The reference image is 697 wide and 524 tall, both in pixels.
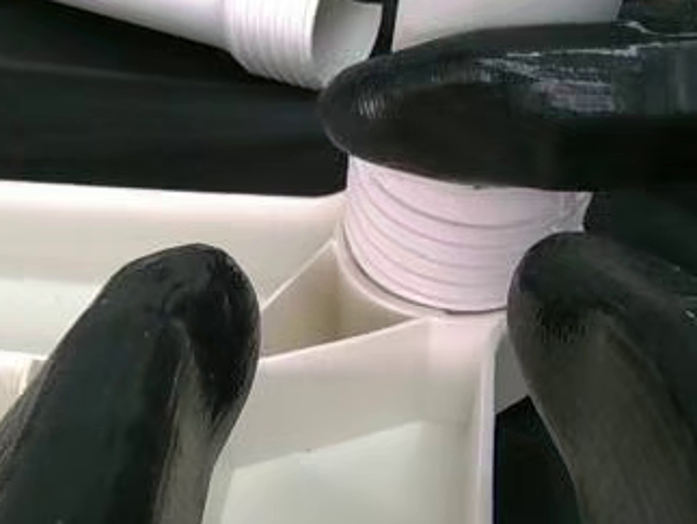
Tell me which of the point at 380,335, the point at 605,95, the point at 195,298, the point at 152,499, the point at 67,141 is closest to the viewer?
the point at 152,499

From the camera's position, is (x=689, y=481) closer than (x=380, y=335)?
Yes

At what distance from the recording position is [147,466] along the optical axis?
0.062 m

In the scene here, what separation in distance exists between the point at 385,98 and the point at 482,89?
1.9cm

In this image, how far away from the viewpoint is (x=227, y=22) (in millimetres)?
312

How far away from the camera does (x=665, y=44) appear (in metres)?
0.125

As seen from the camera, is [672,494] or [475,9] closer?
[672,494]

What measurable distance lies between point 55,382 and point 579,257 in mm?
53

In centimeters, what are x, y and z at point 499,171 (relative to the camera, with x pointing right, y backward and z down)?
(2.4, -14.3, -1.5)

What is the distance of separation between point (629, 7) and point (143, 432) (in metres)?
0.116

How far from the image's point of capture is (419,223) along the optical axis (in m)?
0.170

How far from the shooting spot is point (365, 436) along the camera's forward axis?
19.5 cm

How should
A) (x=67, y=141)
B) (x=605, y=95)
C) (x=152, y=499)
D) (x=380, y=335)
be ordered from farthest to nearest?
(x=67, y=141)
(x=380, y=335)
(x=605, y=95)
(x=152, y=499)

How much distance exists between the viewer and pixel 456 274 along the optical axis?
174 millimetres

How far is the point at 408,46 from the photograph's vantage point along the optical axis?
0.149m

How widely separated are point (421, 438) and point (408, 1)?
94mm

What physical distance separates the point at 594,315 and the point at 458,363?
10.7 centimetres

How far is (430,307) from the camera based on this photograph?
7.17 inches

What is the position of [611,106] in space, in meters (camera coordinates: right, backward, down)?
(0.037, -0.125, -0.022)

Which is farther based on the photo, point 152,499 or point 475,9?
point 475,9

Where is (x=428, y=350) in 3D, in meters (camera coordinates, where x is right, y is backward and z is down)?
(0.017, -0.186, 0.018)

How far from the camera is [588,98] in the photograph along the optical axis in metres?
0.125

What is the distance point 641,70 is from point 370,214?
0.067 meters
